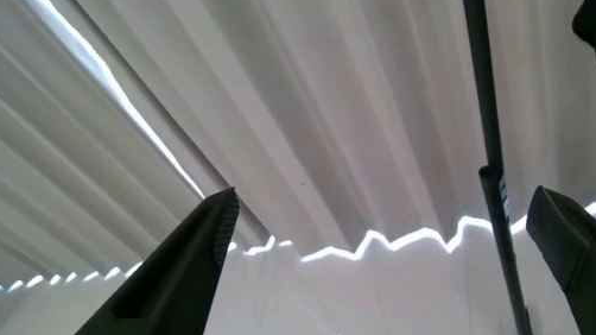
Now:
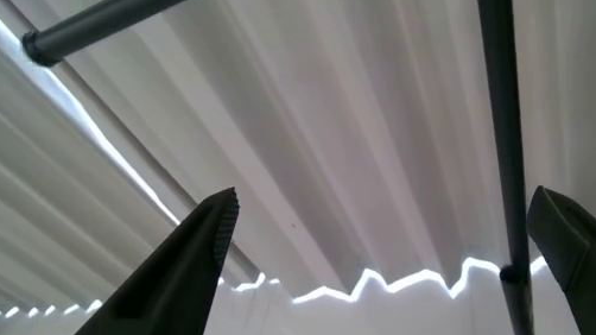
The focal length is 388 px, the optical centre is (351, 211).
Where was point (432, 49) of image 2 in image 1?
[430, 14]
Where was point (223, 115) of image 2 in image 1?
[242, 79]
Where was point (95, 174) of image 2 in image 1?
[120, 139]
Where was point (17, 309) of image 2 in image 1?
[40, 277]
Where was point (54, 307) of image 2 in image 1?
[75, 274]
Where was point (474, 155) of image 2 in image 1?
[468, 115]
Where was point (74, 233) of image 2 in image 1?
[97, 199]
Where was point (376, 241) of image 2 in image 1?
[379, 201]
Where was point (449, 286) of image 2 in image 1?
[446, 242]
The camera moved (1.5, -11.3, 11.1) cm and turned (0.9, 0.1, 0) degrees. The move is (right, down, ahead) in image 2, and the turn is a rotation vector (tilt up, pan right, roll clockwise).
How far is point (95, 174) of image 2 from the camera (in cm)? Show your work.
Match in image 1: (120, 139)
Lens distortion: small
Corrected for the turn = (120, 139) rotated by (-0.9, -0.1, 0) degrees = (120, 145)
Parallax in y = 145 - 174 = -29 px
Pixels from centre = 145 - 211 = -66 px
Depth = (focal length * move down - pixels from centre * move ahead) / parallax = (388 * (-11.3) - (-66) * 11.1) / (-29) = (-4384.4 - (-732.6)) / (-29) = -3651.8 / (-29) = 125.9 cm
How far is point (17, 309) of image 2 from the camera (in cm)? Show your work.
Match in image 1: (40, 277)
Lens distortion: small
Corrected for the turn = (40, 277) rotated by (-0.9, -0.1, 0) degrees = (38, 283)
Parallax in y = 283 - 309 = -26 px
Pixels from centre = 283 - 211 = 72 px
Depth = (focal length * move down - pixels from centre * move ahead) / parallax = (388 * (-11.3) - 72 * 11.1) / (-26) = (-4384.4 - 799.2) / (-26) = -5183.6 / (-26) = 199.4 cm
